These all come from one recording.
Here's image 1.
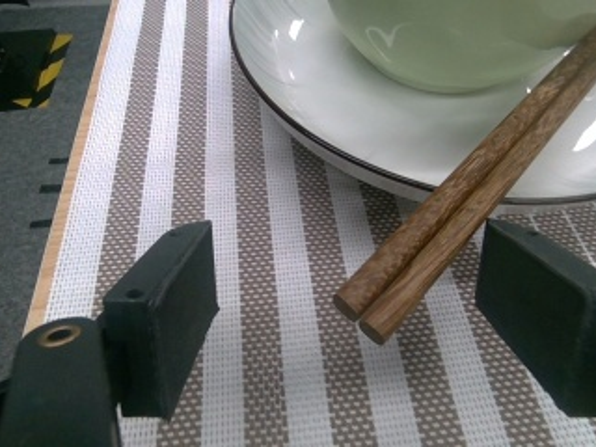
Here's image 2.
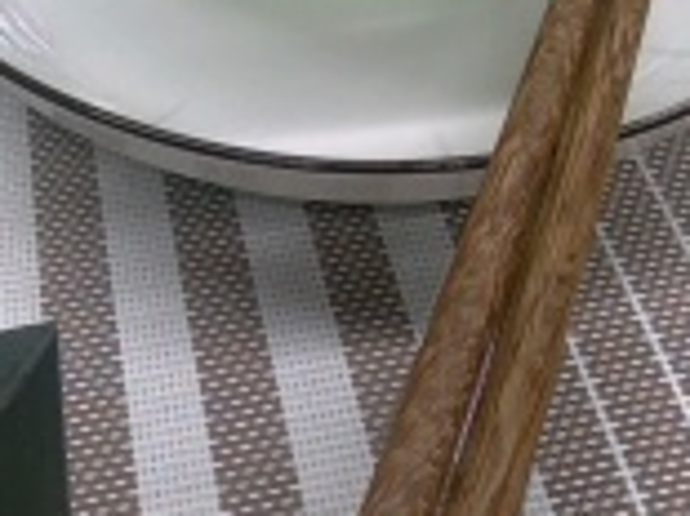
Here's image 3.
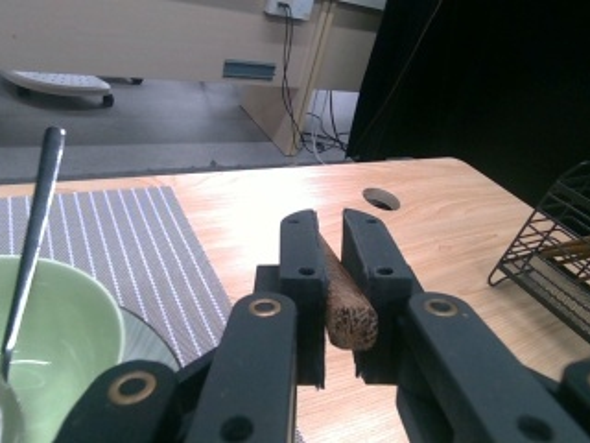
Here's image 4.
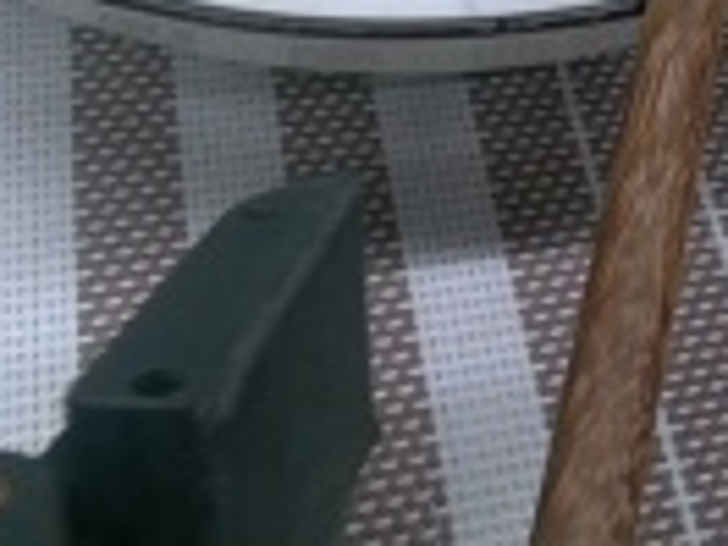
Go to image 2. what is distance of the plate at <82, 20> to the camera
17.9 cm
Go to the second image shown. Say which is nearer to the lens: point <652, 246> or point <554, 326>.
point <554, 326>
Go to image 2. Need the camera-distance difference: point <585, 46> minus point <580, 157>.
3.0 cm
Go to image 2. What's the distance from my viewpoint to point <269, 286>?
15.6 cm
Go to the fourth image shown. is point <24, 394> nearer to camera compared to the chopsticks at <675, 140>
no
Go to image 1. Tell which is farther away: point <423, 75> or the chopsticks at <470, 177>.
point <423, 75>
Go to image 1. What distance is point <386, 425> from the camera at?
10.5 cm
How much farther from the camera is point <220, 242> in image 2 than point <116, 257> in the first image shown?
2.8 cm
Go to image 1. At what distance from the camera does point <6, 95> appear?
107.2 cm
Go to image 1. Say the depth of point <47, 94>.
108.5 cm
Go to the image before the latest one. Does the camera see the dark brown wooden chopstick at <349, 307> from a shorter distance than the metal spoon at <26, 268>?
yes
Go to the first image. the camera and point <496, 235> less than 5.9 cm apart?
no
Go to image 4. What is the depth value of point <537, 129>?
14.2 cm
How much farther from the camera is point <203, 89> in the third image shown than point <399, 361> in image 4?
212.7 cm
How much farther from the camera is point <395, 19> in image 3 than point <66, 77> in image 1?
25.1 cm
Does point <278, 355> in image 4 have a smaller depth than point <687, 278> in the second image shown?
yes
